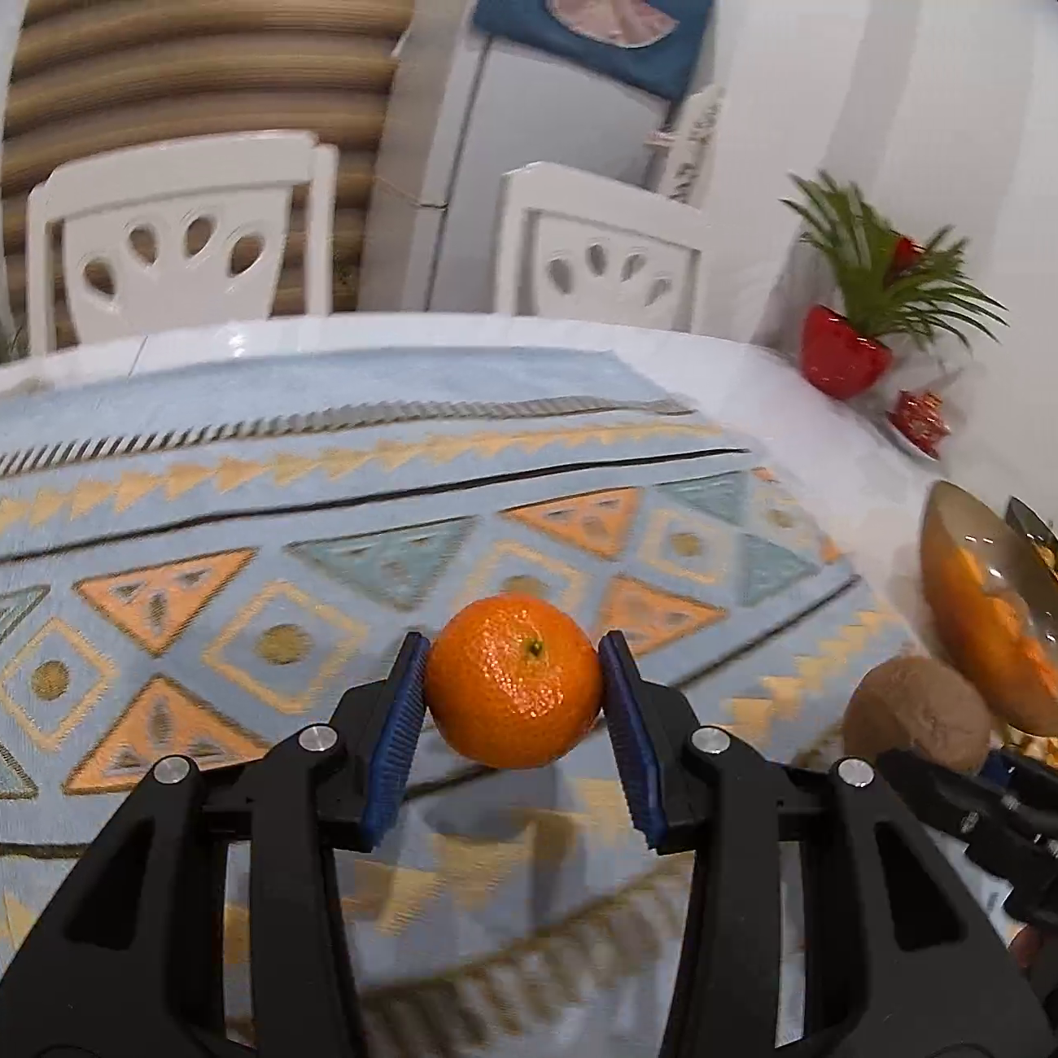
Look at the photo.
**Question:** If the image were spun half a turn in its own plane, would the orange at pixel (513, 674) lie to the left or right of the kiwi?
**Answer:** Right

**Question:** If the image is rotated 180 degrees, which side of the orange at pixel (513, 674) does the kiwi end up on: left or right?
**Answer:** Left

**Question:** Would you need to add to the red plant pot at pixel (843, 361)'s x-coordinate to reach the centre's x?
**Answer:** No

